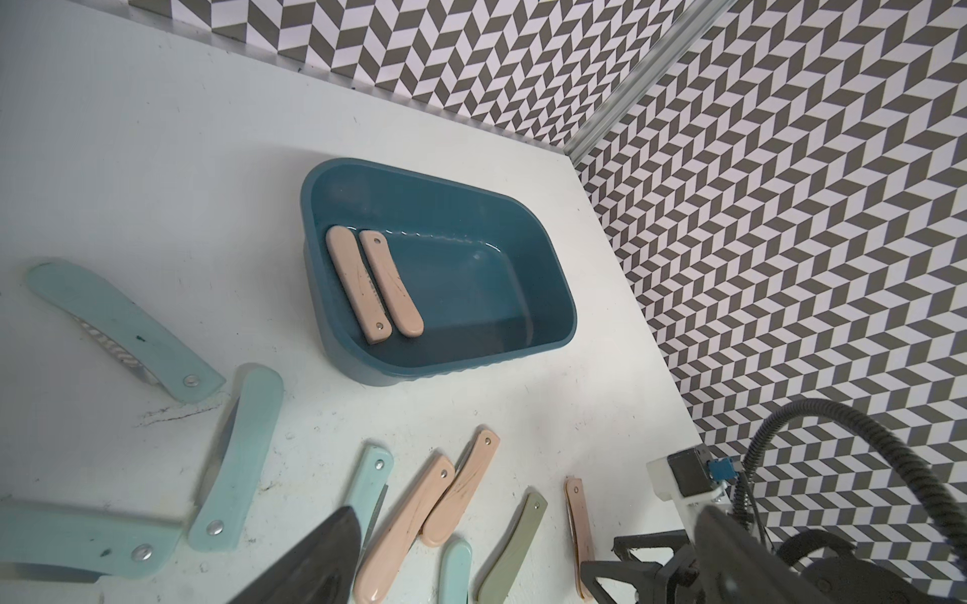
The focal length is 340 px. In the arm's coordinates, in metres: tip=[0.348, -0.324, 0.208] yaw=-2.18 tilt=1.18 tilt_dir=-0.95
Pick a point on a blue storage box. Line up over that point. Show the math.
Blue storage box: pixel (439, 272)
Going straight down, the gripper lands at: (330, 542)
Error right in the image ≈ 0.044 m
Error up in the image ≈ 0.233 m
Image right, in the arm's axes = (cos(yaw), sin(yaw)) = (cos(-2.18), sin(-2.18)) = (-0.572, -0.820)
Image up, in the arm's axes = (-sin(yaw), cos(yaw)) = (0.820, -0.572)
Move = error right · image right + error up · image up = 0.044 · (-0.572, -0.820) + 0.233 · (0.820, -0.572) = (0.166, -0.169) m
New position = tip + move = (0.348, -0.324) + (0.166, -0.169) = (0.514, -0.493) m
Distance to move = √(0.166² + (-0.169)²) = 0.237 m
Lined up before moving (within 0.02 m)? 0.237 ≥ 0.02, so no
